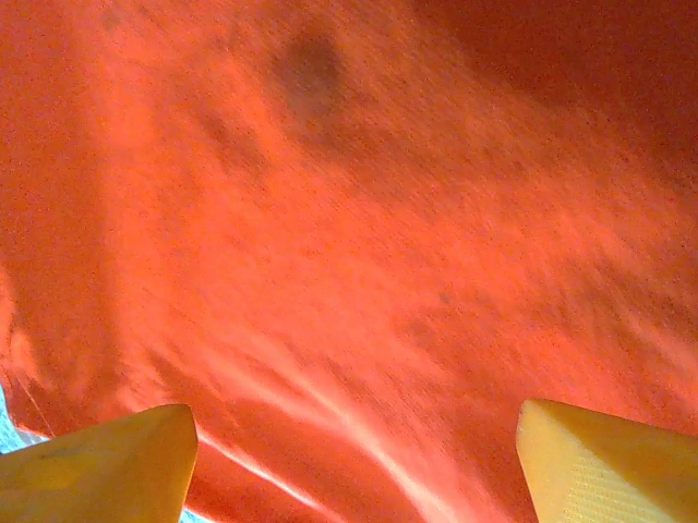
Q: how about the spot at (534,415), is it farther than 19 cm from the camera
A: No.
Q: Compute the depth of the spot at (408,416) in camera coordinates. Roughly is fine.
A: Approximately 15 cm.
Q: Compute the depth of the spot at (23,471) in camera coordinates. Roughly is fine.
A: The depth is 7 cm.
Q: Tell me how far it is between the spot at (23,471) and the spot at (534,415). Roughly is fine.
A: approx 9 cm
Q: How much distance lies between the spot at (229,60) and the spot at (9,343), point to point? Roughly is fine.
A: About 37 cm.
